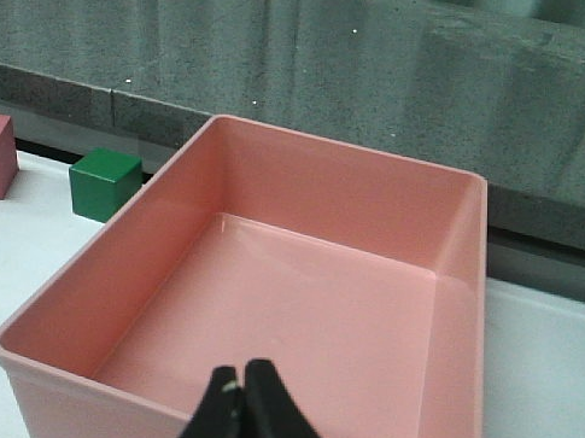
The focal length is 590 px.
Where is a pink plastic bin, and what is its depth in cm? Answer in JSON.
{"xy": [321, 257], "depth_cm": 54.1}
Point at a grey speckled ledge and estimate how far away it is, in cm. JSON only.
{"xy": [514, 100], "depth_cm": 66.5}
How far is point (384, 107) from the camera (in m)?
0.611
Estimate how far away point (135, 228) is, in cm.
41.4
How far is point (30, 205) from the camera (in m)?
0.564
